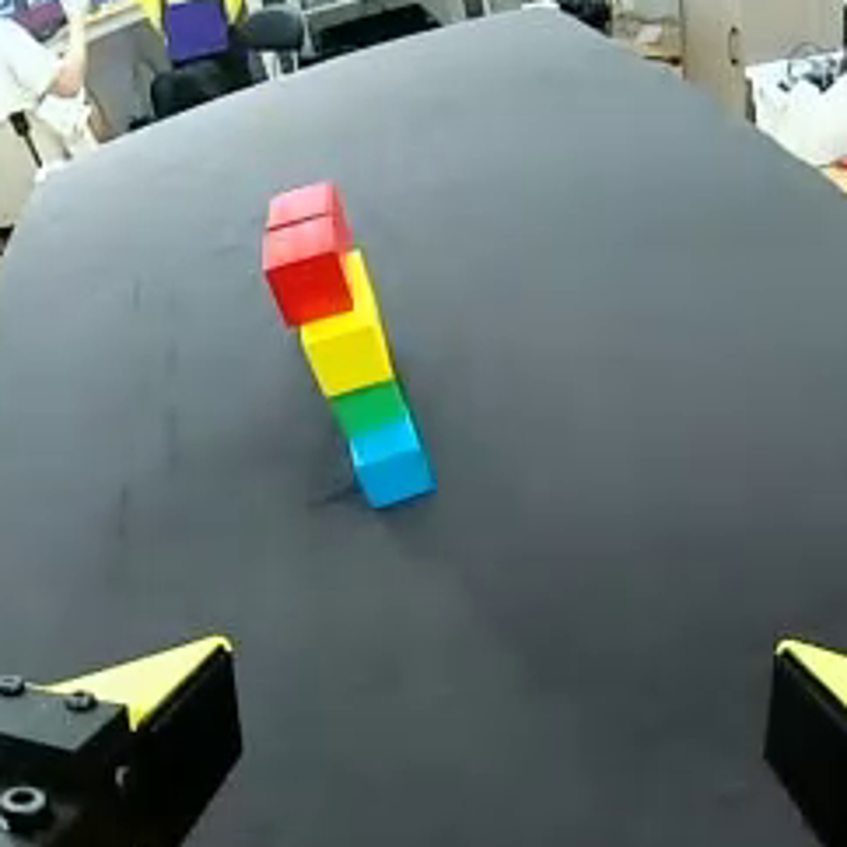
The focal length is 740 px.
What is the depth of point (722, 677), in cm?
25.6
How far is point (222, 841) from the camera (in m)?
0.23
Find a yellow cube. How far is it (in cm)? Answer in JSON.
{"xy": [344, 348], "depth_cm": 29.4}
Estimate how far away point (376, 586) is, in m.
0.31
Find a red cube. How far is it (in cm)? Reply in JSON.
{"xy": [306, 253], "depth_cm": 28.1}
